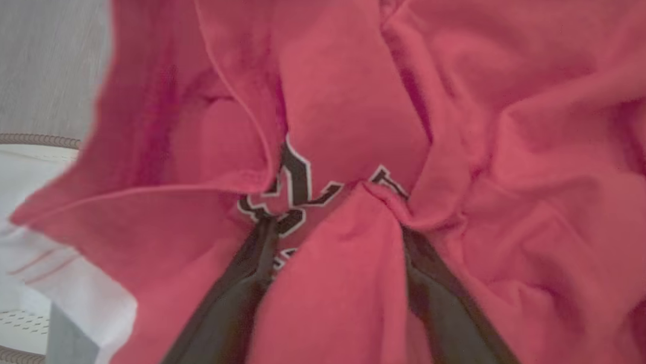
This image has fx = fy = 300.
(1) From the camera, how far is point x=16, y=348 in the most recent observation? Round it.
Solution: 11 inches.
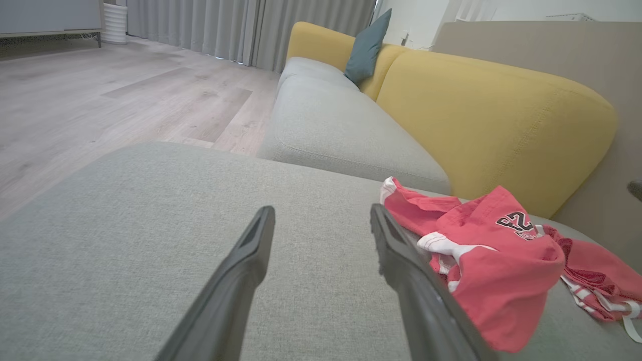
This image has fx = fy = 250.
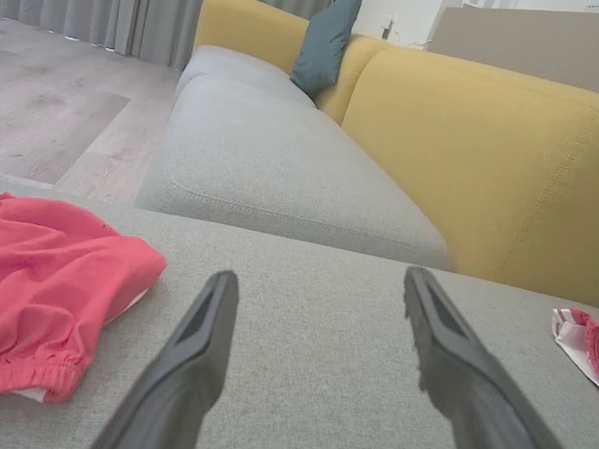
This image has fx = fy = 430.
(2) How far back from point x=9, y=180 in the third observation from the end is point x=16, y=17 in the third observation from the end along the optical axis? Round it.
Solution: 7 inches.
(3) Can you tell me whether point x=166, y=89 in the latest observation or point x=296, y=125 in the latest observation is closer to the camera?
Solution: Point x=296, y=125 in the latest observation.
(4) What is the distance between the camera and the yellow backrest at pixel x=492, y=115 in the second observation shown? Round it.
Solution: 27 inches.
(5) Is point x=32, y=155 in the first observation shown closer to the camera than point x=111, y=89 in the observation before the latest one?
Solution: Yes.
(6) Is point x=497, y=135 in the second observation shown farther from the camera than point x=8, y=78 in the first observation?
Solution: Yes.
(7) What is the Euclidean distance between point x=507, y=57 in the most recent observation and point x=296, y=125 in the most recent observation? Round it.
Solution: 29 inches.
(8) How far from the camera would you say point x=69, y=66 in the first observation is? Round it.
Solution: 21 inches.
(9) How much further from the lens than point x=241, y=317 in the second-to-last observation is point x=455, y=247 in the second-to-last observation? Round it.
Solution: 8 inches.
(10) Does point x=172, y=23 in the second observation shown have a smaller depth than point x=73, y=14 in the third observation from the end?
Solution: No.
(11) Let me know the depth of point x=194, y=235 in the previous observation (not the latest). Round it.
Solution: 10 inches.
